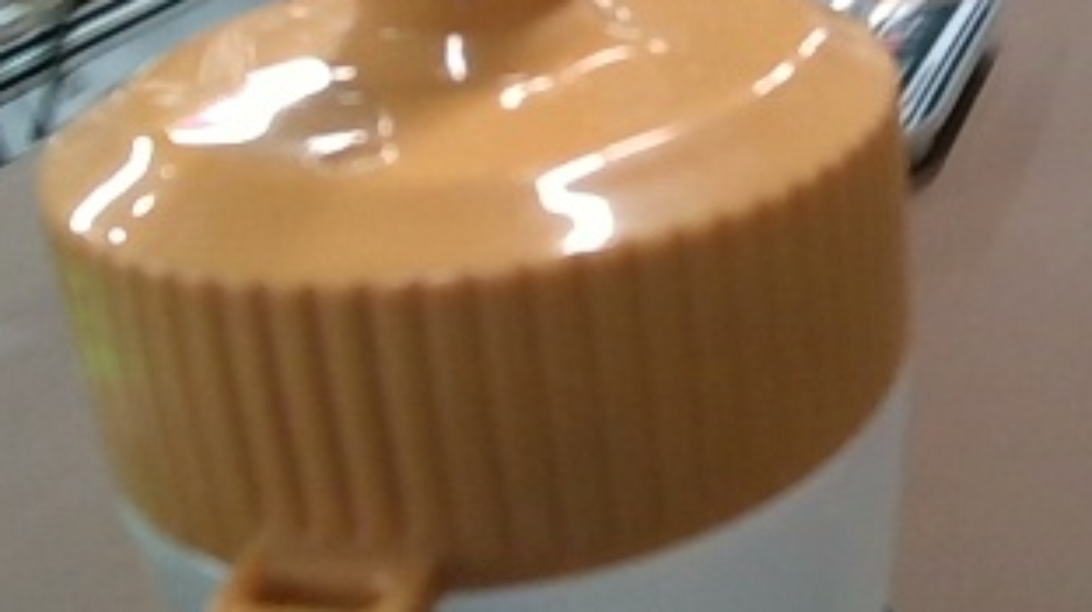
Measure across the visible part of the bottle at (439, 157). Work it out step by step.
Physical size ≈ 5.2 cm
Edge pixels: (43, 157), (901, 157)
Size in pixels = 901 - 43 = 858 px
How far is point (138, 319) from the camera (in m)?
0.074
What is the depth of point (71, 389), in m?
0.501
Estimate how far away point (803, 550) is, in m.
0.086
